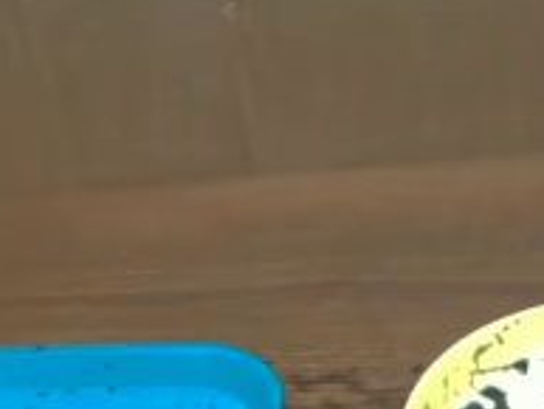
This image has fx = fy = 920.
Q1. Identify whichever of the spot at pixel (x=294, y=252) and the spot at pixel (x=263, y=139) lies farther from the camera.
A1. the spot at pixel (x=263, y=139)

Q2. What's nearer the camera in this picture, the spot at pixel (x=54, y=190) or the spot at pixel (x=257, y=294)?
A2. the spot at pixel (x=257, y=294)

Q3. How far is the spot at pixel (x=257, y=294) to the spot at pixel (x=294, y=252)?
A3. ~4.8 centimeters

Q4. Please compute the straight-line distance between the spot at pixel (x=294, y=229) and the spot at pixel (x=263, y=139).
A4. ~10.3 centimeters

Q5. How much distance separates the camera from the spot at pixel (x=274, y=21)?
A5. ~60.8 centimeters

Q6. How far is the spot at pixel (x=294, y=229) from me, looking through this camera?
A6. ~56.5 centimeters

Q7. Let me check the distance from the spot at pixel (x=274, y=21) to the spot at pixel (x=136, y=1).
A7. ~9.6 centimeters

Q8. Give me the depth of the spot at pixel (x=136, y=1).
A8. ~62.0 centimeters

